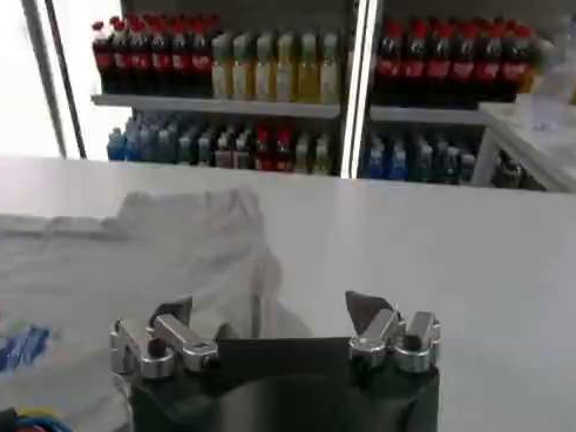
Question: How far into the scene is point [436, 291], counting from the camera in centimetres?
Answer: 38.1

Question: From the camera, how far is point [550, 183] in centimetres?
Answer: 74.9

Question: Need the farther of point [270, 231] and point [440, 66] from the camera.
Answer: point [440, 66]

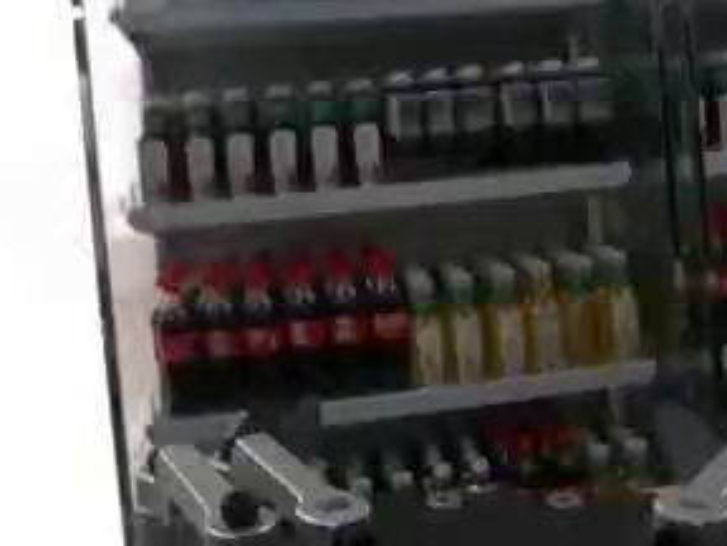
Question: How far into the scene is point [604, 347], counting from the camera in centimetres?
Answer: 149.8

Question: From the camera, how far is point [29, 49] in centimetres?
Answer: 201.3

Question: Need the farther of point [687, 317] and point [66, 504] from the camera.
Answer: point [66, 504]

